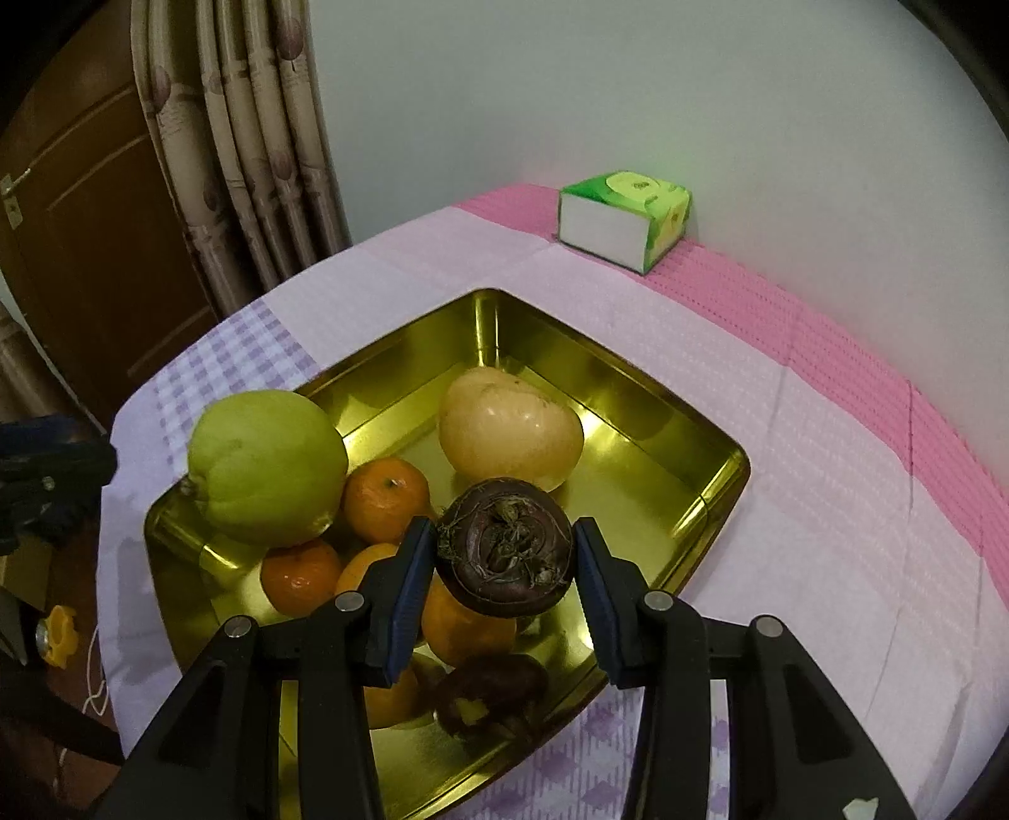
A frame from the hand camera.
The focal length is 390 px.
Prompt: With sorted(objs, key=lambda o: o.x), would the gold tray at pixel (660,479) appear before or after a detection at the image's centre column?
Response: after

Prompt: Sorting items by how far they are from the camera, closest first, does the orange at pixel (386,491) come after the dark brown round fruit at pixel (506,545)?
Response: yes

